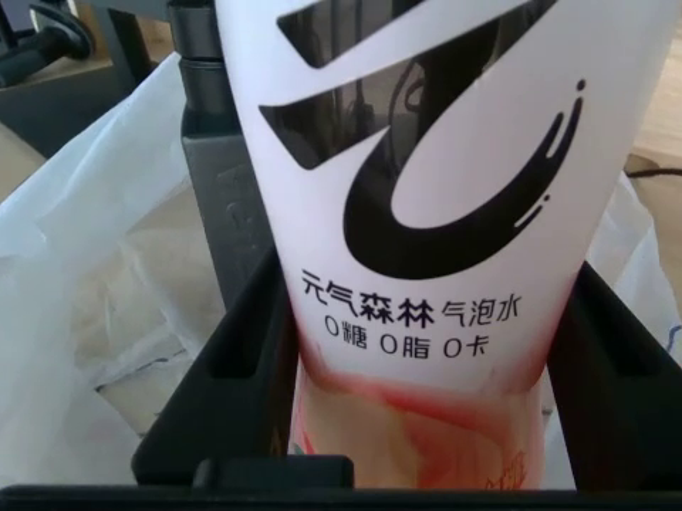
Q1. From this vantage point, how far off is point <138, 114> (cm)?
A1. 19.7 cm

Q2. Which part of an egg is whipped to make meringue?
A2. The egg white

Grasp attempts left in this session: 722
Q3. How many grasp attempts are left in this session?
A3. 722 grasp attempts

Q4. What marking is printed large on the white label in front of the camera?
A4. A bold black Chinese character

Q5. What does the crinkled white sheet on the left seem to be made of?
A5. Thin, translucent plastic

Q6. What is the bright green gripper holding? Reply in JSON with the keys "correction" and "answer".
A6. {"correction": "The gripper is black, not bright green.", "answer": "a drink bottle with a white label"}

